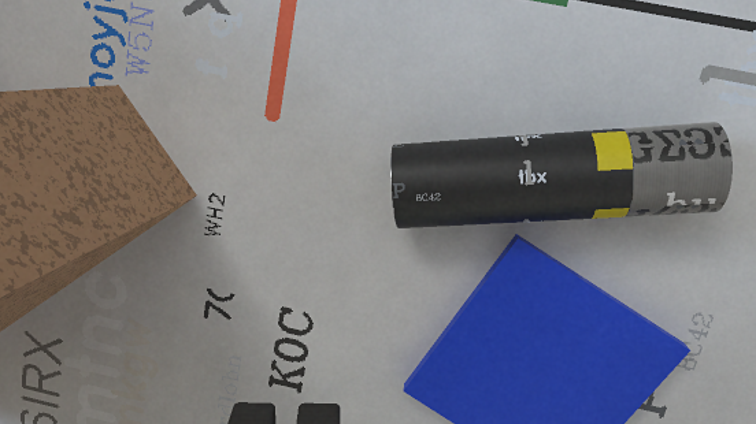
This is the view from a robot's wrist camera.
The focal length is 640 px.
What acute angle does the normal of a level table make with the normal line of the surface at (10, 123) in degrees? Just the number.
90

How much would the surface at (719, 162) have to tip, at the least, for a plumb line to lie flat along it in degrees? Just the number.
74

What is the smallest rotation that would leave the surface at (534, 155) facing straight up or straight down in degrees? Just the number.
41

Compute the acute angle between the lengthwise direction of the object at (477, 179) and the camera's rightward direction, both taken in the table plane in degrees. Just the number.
4

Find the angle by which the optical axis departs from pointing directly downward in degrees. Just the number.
14

